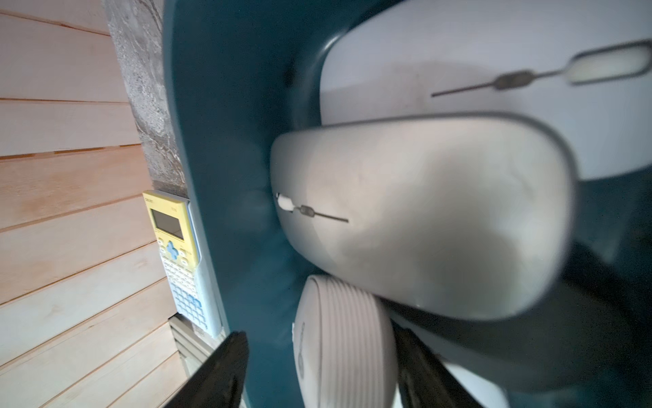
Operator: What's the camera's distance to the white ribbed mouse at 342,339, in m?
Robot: Its depth is about 0.085 m.
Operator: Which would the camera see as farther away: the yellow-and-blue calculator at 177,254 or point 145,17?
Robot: The farther one is the yellow-and-blue calculator at 177,254.
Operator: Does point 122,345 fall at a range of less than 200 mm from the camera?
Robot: Nope
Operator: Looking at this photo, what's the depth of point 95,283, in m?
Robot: Point 95,283 sits about 0.306 m away.
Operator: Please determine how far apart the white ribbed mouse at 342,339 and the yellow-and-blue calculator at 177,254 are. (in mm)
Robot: Somewhere around 232 mm.
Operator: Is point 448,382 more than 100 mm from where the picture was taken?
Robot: Nope
